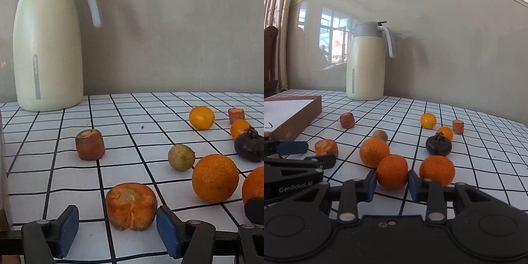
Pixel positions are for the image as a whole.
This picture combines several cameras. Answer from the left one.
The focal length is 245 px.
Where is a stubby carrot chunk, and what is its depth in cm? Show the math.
Location: (132, 206)
Edges: (131, 182), (131, 229)
Apparent span = 229 - 182 = 47 px
Physical span ~ 3.3 cm
Distance from the camera = focal length * physical span / apparent span = 245 * 3.3 / 47 = 17.2 cm
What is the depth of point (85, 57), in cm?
52.3
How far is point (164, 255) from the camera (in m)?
0.141
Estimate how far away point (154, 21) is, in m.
0.508
